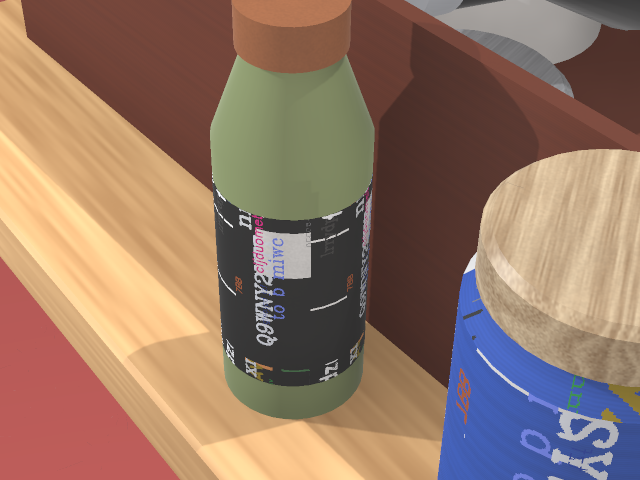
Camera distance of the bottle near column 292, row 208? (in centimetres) approximately 31.3 cm
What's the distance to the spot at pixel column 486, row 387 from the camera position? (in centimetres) approximately 23.0 cm
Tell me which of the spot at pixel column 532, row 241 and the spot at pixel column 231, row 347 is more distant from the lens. the spot at pixel column 231, row 347
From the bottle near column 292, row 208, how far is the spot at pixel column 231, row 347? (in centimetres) approximately 6.6 cm
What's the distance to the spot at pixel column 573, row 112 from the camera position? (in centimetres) approximately 28.4 cm
